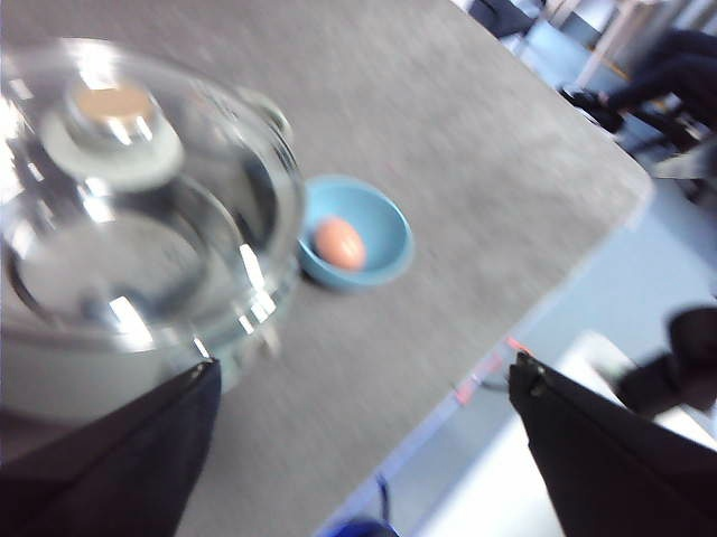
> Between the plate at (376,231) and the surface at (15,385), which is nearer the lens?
The surface at (15,385)
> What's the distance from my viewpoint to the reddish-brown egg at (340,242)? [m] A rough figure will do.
0.48m
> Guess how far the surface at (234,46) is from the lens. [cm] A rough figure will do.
64cm
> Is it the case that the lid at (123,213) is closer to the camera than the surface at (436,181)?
Yep
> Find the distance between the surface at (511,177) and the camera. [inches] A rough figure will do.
28in
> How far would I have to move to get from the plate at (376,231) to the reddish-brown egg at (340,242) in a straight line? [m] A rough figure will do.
0.05m
